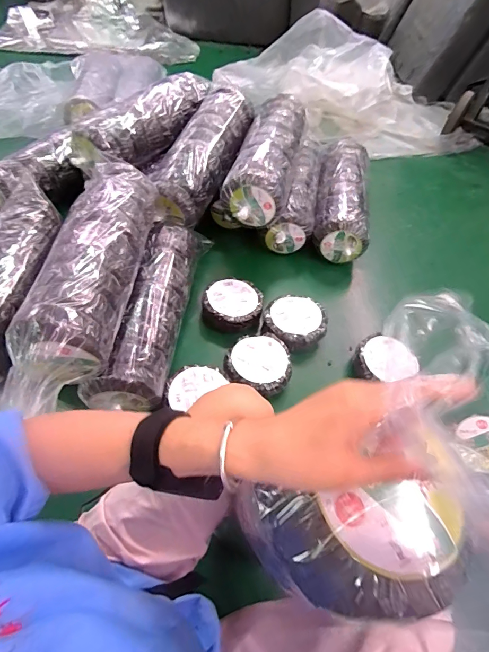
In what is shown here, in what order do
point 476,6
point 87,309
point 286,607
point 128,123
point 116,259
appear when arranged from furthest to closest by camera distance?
point 476,6 > point 128,123 > point 116,259 > point 87,309 > point 286,607

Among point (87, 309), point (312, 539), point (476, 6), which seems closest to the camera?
point (312, 539)

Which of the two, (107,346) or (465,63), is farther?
(465,63)

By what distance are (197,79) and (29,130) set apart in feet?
2.605

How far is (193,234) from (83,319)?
0.564 meters

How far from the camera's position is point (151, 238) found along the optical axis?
1.101m

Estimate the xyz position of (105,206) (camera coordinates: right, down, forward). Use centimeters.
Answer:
(-34.0, -29.1, 91.1)

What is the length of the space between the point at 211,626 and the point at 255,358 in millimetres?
640

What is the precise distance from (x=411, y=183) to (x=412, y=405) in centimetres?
171.5

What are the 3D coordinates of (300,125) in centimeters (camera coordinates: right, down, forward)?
(19.7, -70.4, 131.1)

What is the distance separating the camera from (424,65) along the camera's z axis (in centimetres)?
215.8

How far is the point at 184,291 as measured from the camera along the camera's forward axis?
1060 millimetres

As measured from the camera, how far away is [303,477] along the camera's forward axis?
258 mm

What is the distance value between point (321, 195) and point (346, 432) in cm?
125.0

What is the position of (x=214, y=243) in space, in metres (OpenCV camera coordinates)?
(-0.106, -0.288, 1.293)

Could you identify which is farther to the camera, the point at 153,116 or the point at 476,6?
the point at 476,6

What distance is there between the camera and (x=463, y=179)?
1752mm

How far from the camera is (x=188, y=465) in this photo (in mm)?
292

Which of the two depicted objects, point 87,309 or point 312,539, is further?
point 87,309

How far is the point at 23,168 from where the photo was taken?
1.257m

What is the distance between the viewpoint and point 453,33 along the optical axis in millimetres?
2050

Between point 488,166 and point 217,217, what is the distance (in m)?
1.472

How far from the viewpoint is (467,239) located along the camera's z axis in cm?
148.7
